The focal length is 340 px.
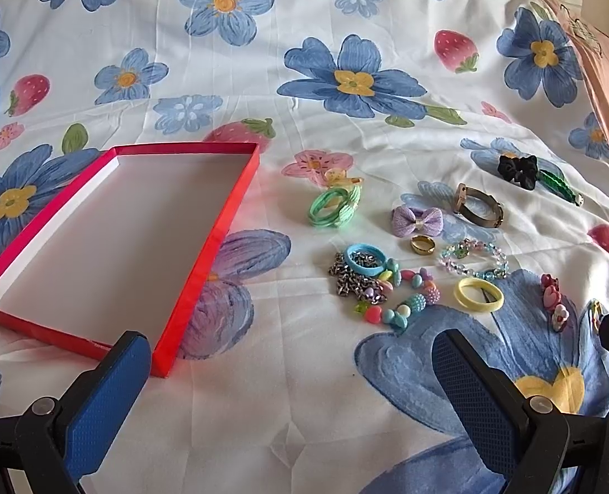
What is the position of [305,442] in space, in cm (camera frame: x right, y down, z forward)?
(0.1, 9.7, 14.9)

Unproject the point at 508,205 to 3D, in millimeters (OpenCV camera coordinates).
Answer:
(242, -47, 352)

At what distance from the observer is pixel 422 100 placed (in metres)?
0.581

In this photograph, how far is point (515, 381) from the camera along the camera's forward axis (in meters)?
0.180

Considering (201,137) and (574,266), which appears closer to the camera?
(574,266)

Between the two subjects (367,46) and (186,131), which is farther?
(367,46)

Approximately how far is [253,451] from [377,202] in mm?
263

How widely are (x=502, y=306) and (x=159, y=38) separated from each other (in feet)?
2.180

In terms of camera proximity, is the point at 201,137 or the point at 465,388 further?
the point at 201,137

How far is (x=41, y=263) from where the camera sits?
0.867 feet

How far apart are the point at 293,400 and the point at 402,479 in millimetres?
73

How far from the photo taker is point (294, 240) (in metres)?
0.293

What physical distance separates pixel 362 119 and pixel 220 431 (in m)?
0.470

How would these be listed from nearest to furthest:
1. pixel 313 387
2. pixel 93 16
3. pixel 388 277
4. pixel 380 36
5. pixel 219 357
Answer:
pixel 313 387
pixel 219 357
pixel 388 277
pixel 93 16
pixel 380 36

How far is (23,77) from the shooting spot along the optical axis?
46.3cm

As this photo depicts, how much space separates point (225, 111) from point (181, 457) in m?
0.493

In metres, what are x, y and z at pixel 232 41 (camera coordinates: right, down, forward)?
(-0.131, -0.381, 0.543)

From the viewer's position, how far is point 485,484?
134mm

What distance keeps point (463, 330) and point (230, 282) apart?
172mm

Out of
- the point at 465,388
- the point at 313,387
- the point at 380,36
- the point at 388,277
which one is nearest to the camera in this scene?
the point at 465,388

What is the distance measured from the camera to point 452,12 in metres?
0.590

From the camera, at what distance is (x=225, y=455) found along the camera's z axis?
0.141 meters

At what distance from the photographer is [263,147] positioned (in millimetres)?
429
